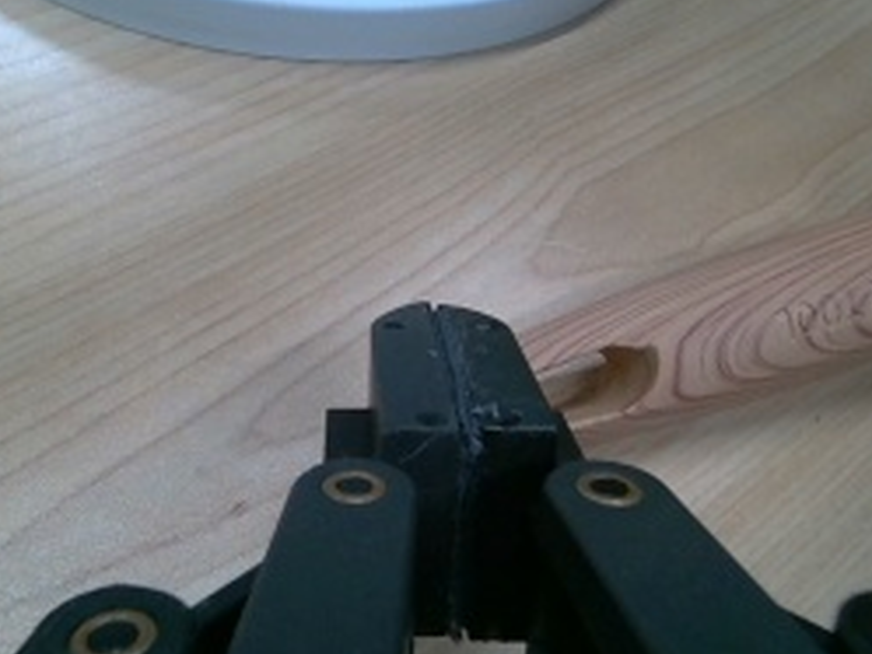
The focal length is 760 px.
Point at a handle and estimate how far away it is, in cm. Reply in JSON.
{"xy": [870, 285], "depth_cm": 11.5}
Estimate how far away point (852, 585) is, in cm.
11.4
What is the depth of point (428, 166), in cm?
14.3
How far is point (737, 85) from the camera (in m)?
0.167
